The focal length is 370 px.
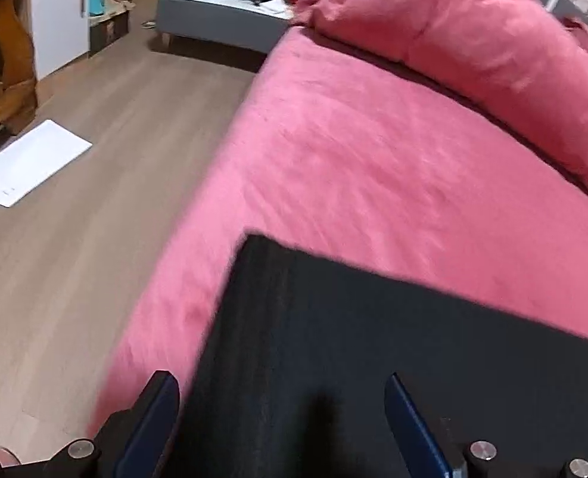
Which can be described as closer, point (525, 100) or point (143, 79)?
point (525, 100)

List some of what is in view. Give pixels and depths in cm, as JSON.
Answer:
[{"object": "white sheet", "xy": [33, 161], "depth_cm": 78.1}, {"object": "nightstand", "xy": [229, 4], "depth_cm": 110.8}, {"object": "pants", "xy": [438, 350], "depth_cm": 17.9}]

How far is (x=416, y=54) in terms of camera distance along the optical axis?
410 mm

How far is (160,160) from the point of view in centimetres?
89.8

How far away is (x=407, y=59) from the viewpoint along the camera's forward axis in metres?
0.42

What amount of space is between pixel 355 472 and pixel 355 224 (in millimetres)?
154

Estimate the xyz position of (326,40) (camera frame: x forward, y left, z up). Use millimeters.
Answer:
(471, -48, 288)

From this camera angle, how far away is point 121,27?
129.4cm

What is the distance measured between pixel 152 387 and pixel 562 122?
0.55 m

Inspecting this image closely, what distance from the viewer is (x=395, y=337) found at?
17.8 cm

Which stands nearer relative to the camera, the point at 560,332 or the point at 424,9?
the point at 560,332

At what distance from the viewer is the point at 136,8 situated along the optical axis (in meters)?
1.44

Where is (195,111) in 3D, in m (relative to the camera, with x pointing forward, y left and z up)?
(1.069, 0.304, 0.403)

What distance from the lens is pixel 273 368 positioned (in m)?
0.15

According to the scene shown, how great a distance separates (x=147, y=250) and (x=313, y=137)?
0.55m

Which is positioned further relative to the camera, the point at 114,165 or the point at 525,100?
the point at 114,165

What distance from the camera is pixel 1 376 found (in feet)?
1.51

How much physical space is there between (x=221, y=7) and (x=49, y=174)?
0.83m
